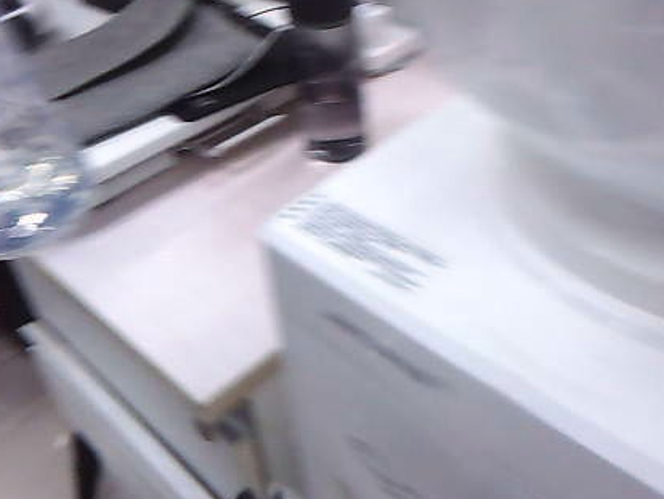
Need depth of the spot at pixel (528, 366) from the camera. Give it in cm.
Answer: 25.9 centimeters
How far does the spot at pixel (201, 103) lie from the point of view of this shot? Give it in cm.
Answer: 74.8 centimeters
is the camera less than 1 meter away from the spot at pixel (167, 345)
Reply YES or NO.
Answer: YES
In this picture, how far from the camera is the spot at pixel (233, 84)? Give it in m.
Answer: 0.772 meters
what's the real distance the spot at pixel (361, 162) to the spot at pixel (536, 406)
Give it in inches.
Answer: 6.3 inches
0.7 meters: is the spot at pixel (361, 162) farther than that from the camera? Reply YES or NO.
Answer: NO
